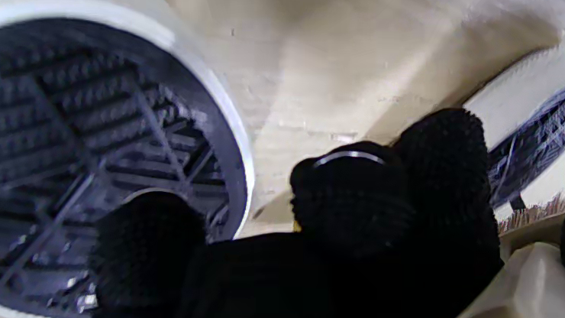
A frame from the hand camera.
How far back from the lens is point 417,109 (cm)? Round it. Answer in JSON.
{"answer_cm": 23}
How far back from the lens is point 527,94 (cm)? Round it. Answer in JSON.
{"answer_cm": 19}
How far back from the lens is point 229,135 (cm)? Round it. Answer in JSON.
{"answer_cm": 12}
